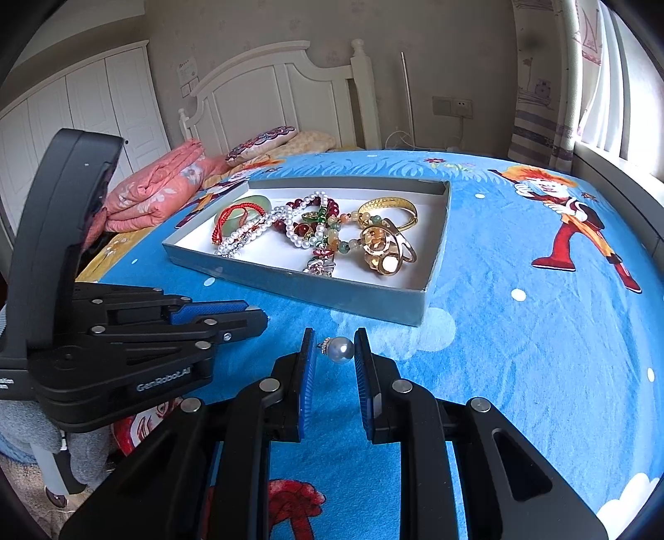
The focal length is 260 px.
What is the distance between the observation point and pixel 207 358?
9.8 cm

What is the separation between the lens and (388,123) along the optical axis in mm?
1015

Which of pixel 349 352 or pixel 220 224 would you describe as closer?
pixel 349 352

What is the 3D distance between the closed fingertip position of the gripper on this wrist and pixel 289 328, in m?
0.052

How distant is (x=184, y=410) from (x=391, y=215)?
0.245 meters

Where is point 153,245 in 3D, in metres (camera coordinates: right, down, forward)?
(-0.298, -0.049, 0.345)

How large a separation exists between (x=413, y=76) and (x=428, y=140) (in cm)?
31.3

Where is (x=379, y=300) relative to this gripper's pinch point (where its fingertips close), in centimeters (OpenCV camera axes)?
(2.6, -2.1, 1.9)

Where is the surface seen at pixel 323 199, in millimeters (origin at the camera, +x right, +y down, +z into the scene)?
(-11, -85, 280)

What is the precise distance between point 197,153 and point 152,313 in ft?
4.479

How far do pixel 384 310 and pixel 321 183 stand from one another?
0.216 metres

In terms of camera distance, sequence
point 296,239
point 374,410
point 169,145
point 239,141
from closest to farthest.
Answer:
point 374,410, point 296,239, point 239,141, point 169,145

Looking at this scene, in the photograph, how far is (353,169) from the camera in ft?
1.325

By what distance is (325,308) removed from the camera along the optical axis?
0.178 m

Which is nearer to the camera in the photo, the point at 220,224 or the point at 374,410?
the point at 374,410

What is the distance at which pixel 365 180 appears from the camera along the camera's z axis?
0.283 metres

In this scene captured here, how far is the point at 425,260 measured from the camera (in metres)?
0.192

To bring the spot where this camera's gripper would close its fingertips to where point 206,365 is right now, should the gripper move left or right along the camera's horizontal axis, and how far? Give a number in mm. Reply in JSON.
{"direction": "left", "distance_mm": 57}

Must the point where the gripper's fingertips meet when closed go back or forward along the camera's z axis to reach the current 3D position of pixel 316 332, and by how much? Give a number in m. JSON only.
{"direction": "forward", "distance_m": 0.035}

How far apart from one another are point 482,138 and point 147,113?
251.0cm

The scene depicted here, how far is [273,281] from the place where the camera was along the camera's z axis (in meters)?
0.184

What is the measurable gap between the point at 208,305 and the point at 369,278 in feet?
0.382

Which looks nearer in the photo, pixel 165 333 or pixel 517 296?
pixel 165 333

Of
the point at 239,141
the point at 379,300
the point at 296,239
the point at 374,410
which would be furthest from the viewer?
the point at 239,141

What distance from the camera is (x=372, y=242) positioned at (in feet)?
0.631

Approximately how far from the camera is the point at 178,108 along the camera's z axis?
1.485m

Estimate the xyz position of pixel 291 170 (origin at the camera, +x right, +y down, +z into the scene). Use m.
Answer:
(-0.081, -0.201, 0.463)
